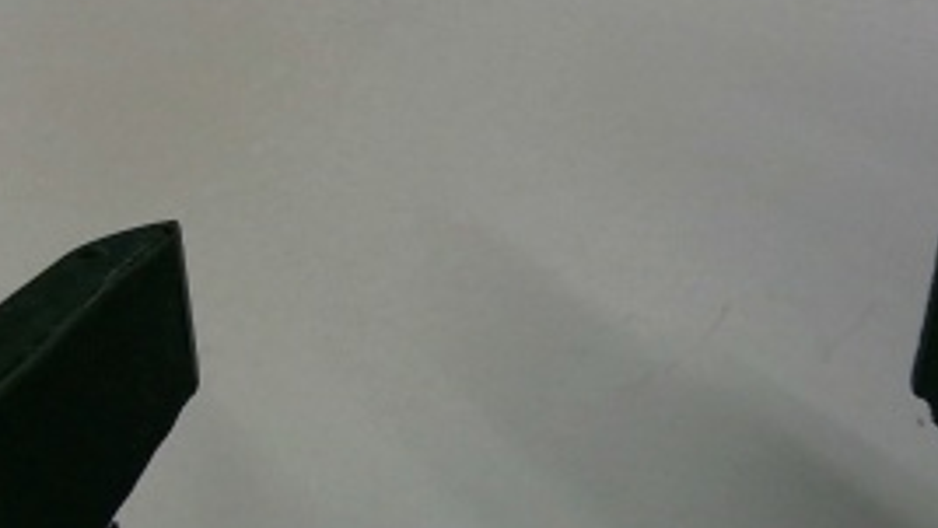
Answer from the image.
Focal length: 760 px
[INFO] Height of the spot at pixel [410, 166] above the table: 0 mm
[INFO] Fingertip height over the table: 41 mm
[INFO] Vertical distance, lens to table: 134 mm
